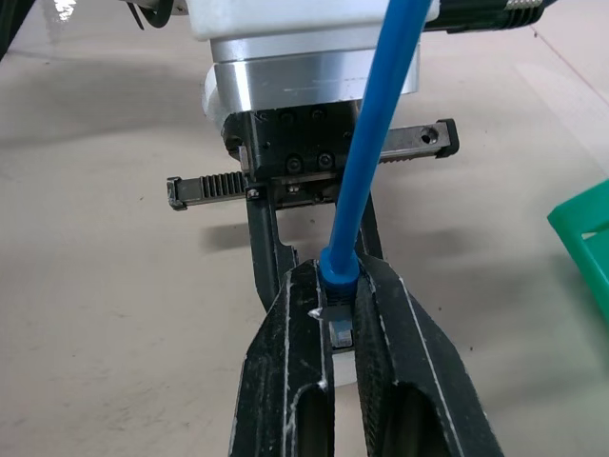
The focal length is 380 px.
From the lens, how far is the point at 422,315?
0.069m

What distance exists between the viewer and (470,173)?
0.593 feet

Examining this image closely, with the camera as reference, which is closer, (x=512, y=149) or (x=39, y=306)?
(x=39, y=306)

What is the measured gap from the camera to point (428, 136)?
5.29 inches

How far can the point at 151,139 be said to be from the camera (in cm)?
19.5

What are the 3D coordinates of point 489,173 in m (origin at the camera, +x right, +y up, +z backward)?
(0.092, 0.027, -0.181)

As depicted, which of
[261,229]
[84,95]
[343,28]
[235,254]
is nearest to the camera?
[343,28]

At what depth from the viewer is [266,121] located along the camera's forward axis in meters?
0.106

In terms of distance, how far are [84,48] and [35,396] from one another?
0.211 meters

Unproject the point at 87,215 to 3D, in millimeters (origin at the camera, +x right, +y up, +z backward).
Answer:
(-96, 6, -170)

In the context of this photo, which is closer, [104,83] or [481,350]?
[481,350]

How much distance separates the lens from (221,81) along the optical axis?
8.9 centimetres

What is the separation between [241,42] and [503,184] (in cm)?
14.7

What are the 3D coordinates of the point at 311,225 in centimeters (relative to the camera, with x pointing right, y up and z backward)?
(0.6, 0.2, -16.8)

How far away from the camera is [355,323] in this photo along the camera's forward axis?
0.080 meters

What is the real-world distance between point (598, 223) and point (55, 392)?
202 mm

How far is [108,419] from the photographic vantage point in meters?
0.126

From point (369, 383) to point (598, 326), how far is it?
12.3 cm

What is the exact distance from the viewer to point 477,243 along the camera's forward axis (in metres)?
0.160

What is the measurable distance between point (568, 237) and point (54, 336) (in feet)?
0.662

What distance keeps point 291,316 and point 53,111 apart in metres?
0.209

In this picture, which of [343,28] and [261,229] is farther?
[261,229]

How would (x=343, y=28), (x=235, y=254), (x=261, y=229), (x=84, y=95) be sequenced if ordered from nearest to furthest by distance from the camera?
(x=343, y=28) < (x=261, y=229) < (x=235, y=254) < (x=84, y=95)
